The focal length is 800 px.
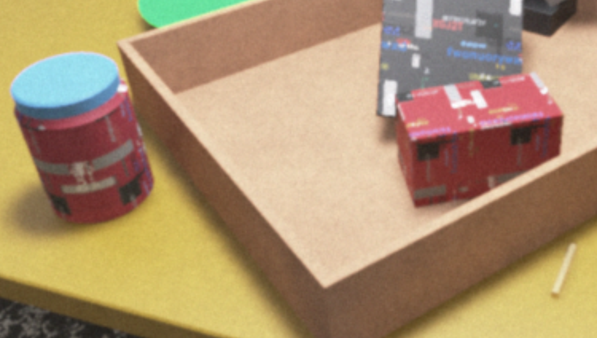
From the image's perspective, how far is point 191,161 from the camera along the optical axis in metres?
0.712

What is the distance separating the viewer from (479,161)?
642 mm

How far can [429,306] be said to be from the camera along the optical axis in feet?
1.895

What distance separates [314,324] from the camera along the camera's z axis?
0.565 m

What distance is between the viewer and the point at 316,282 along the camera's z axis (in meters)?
0.522

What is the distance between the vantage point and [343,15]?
0.899m

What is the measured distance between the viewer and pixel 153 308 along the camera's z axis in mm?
622
